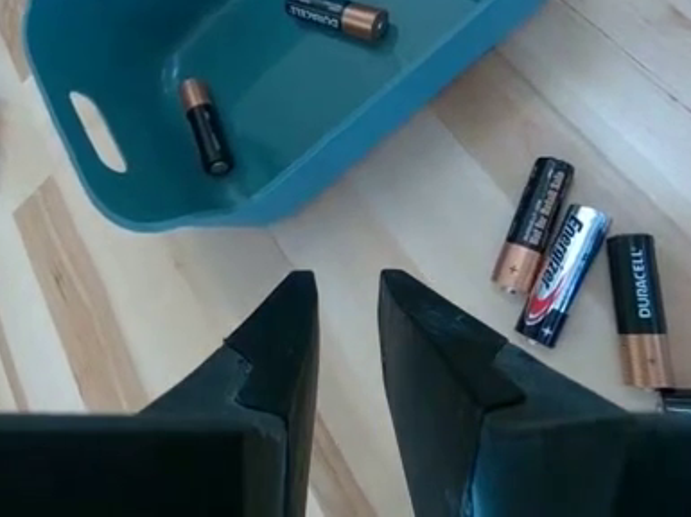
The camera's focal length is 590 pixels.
(1) For a person standing where the camera is and facing the same way, which hand, left or right, is nearer to the AA battery at x=636, y=291?
Solution: Right
(2) Scanning this photo from top to bottom, which do you reach first, the black-and-copper battery at x=553, y=173 or the AA battery at x=636, y=291?
Solution: The black-and-copper battery
(3) In normalised coordinates running from -1 at the right edge to +1 at the left edge, is the black-and-copper battery at x=553, y=173's horizontal coordinate positive or negative?
Solution: Negative
